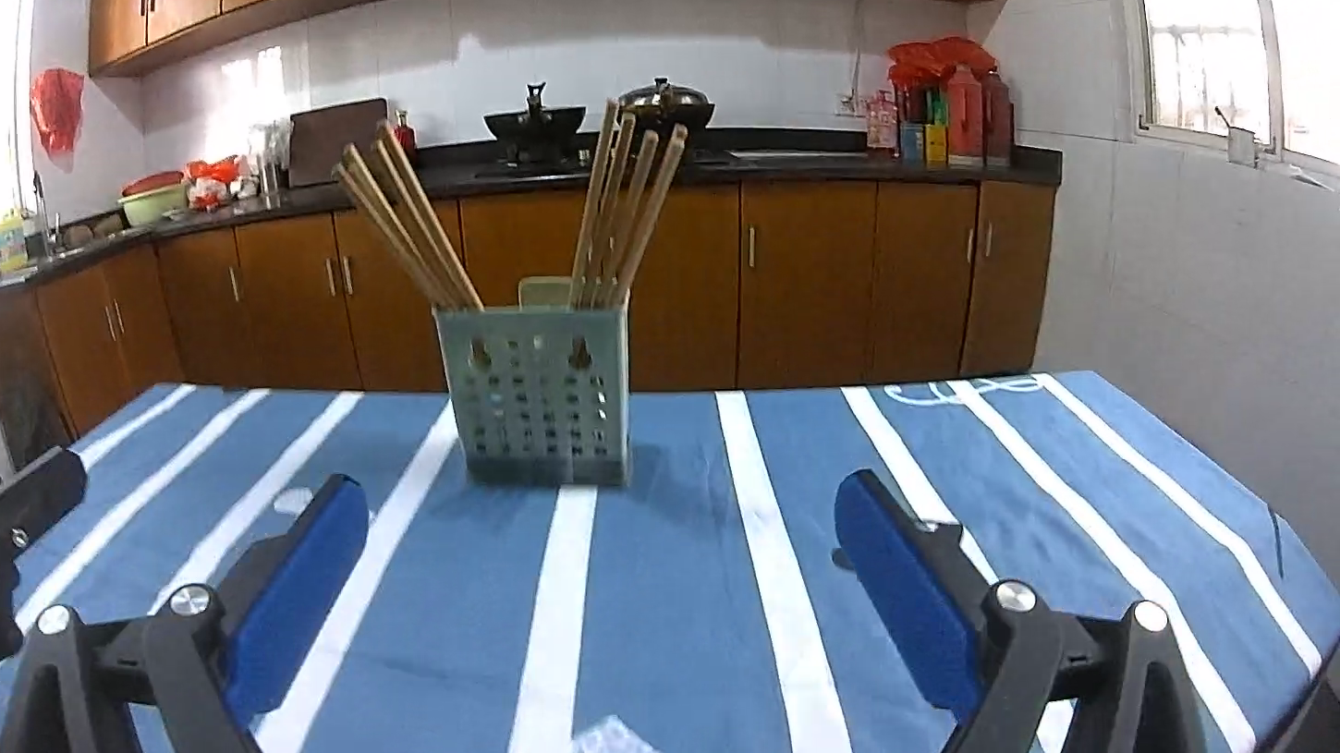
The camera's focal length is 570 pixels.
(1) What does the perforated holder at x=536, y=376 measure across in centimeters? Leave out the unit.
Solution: 12.9
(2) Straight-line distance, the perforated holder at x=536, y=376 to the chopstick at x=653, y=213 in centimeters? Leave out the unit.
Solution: 14.2
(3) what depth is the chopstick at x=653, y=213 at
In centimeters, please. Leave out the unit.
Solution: 32.3
